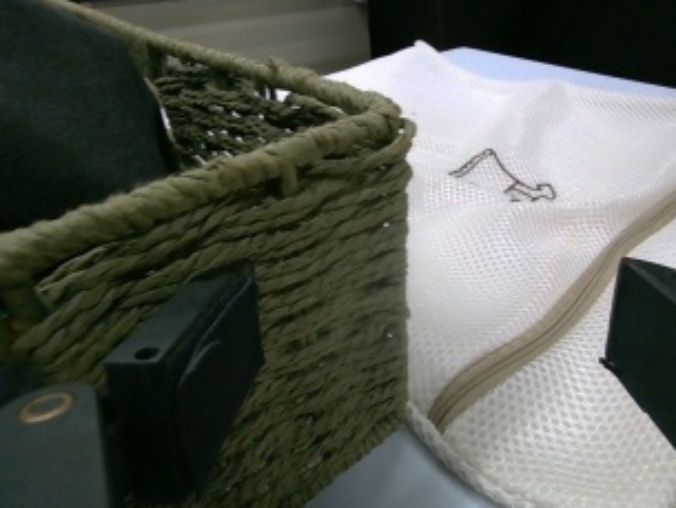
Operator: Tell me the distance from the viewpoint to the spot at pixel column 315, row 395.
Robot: 0.139 m
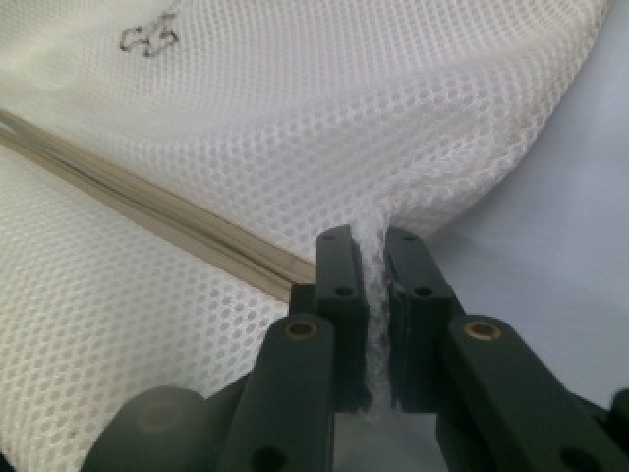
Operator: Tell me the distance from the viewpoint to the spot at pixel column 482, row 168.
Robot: 0.119 m
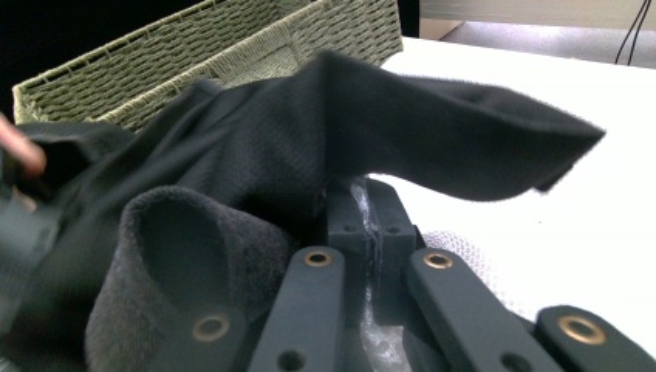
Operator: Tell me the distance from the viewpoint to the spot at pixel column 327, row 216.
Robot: 0.087 m
